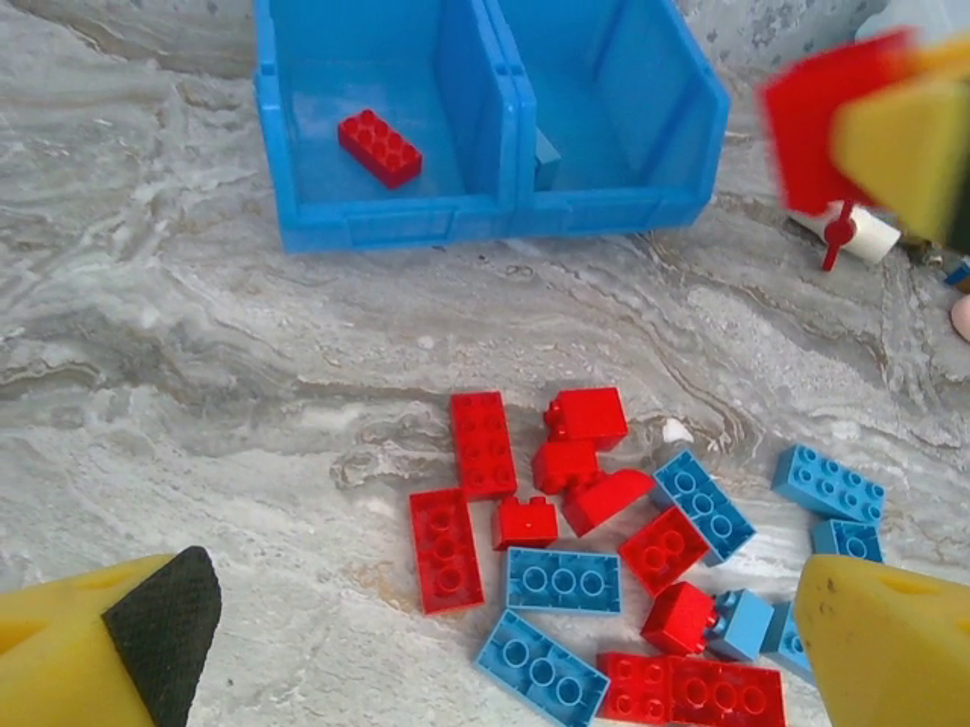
Q1. How wide is the red lego at (366, 135), for grasping purposes, in mm? Tell me briefly.
A1. roughly 36 millimeters

Q2. How long is the bright red rectangular plastic brick at (482, 447) in actual size, in mm? Tell me briefly.
A2. 64 millimeters or so.

Q3. Tell which is farther away: the bright blue rectangular plastic bin at (419, 61) or the bright red rectangular plastic brick at (482, 447). Tell me briefly.
A3. Looks like the bright blue rectangular plastic bin.

Q4. Looking at this picture, how long is the red lego at (366, 135), in mm? Tell me briefly.
A4. around 70 millimeters

Q5. How wide is the bright red rectangular plastic brick at (482, 447) where the fingers would close on it, in mm? Tell me briefly.
A5. It measures about 32 millimeters.

